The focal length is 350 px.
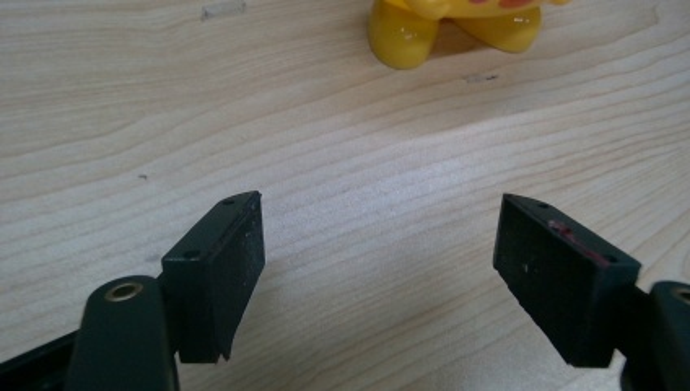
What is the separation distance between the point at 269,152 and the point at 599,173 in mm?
138

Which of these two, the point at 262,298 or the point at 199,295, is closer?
the point at 199,295

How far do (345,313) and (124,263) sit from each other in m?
0.07

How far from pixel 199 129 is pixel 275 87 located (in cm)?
3.6

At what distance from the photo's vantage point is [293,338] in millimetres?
105

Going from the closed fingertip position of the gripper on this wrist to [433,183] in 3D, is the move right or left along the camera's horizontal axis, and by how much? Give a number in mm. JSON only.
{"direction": "right", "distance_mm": 24}

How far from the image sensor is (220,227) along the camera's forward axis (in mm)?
77

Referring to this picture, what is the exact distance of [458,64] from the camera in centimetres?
16.9

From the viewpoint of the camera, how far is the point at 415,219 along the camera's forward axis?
0.420 feet

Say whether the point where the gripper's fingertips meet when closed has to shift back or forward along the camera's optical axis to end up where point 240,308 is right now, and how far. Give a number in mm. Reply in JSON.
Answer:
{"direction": "back", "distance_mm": 35}

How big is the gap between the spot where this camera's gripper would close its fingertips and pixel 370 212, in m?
0.01

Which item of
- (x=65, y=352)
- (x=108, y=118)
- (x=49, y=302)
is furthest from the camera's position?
(x=108, y=118)

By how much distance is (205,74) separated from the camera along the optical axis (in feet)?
0.48

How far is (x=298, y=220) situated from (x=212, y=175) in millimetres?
35

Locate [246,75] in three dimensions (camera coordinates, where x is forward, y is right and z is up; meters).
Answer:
(0.149, -0.042, 0.051)

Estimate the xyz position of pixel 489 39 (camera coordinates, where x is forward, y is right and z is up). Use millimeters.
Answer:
(176, 72, 78)

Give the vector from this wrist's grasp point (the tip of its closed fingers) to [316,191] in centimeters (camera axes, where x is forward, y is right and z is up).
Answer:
(1.5, -2.0, 0.9)

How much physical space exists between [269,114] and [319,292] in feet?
0.24

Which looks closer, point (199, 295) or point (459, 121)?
point (199, 295)

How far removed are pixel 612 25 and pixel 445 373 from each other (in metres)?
0.22

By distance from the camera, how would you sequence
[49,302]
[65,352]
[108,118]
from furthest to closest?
[108,118] → [49,302] → [65,352]

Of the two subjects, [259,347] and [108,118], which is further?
[108,118]

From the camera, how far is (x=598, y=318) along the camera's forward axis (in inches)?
2.64

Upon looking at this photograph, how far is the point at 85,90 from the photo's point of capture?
5.32 inches

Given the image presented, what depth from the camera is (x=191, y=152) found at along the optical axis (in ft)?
0.42

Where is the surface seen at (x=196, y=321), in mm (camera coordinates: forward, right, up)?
(67, -29, -24)

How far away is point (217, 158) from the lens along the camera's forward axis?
0.13 meters
